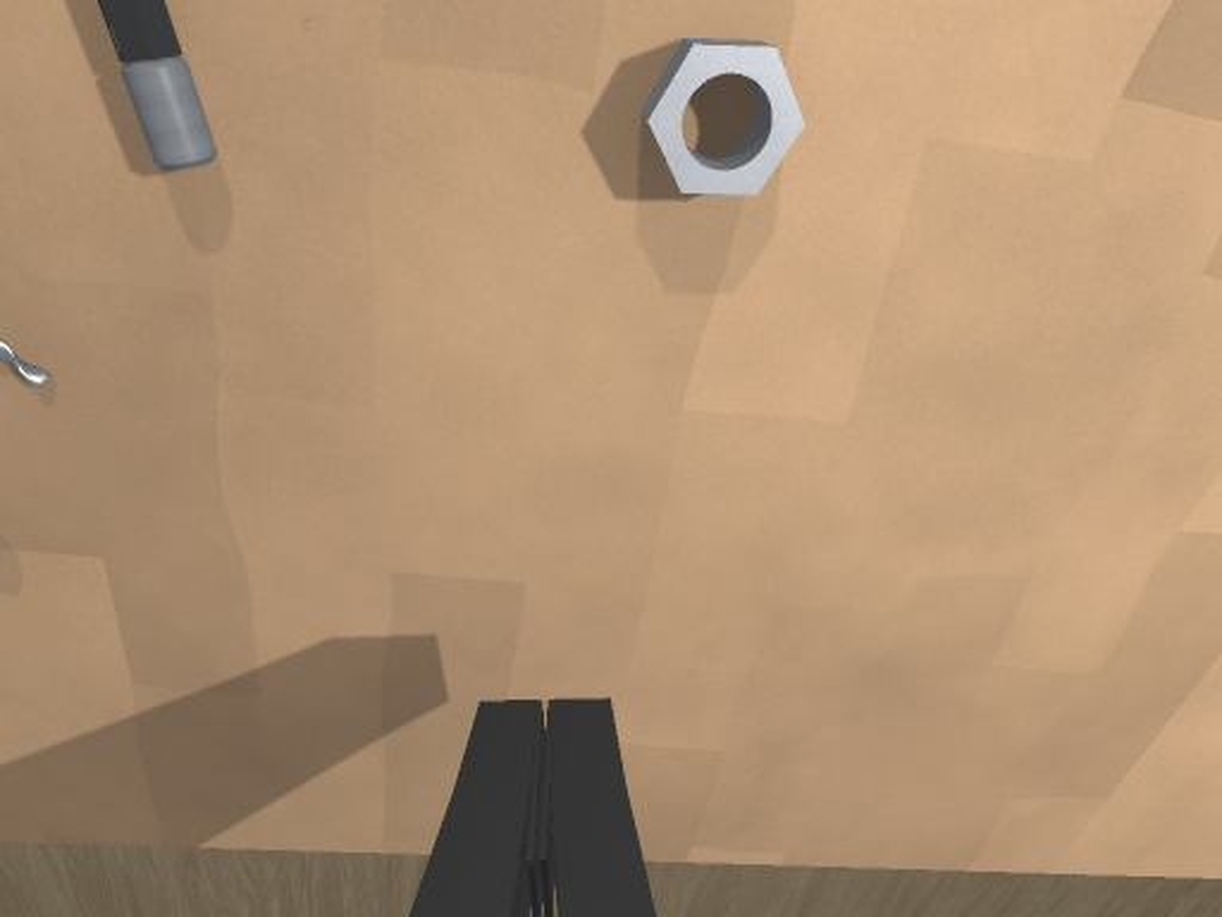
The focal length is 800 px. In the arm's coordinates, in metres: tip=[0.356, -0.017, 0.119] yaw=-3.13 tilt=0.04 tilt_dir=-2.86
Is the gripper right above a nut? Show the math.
Nut: pixel (764, 132)
Spot straight below the gripper: (549, 595)
Gap right in the image ≈ 0.035 m
Gap up in the image ≈ 0.093 m
Image right, in the arm's axes = (cos(yaw), sin(yaw)) = (cos(-3.13), sin(-3.13)) = (-1.000, -0.012)
Image up, in the arm's axes = (-sin(yaw), cos(yaw)) = (0.012, -1.000)
Move = gap right × image right + gap up × image up = 0.035 × (-1.000, -0.012) + 0.093 × (0.012, -1.000) = (-0.034, -0.093) m
New position = tip + move = (0.356, -0.017) + (-0.034, -0.093) = (0.322, -0.110) m
Distance to move = √((-0.034)² + (-0.093)²) = 0.099 m
Lined up (within 0.02 m)? 0.099 ≥ 0.02, so no
